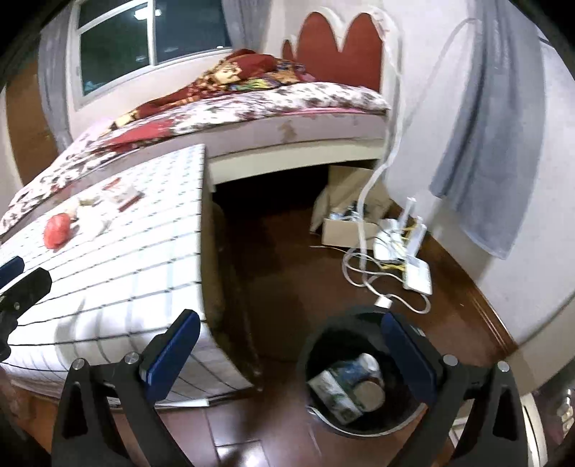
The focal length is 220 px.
What's the distance to the carton seen at (332, 395) from the camera position? Use mm.

About 367 mm.

What's the distance to the round black bin seen at (359, 374) from the camera position? Use mm.

About 416 mm.

How far off is the point at (405, 157) from whoever took this picture? Use mm.

About 773 mm.

Is the point at (234, 368) or is the dark wooden floor seen at (284, 248) the farther one from the camera?

The dark wooden floor seen at (284, 248).

Find the depth of the point at (184, 144). Use mm.

About 554 mm.

